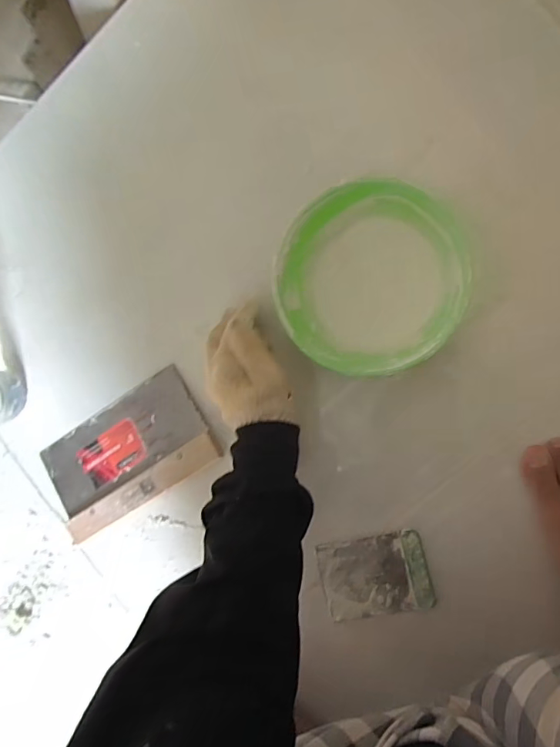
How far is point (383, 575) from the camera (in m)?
0.48
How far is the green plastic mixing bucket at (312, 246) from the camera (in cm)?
44.0
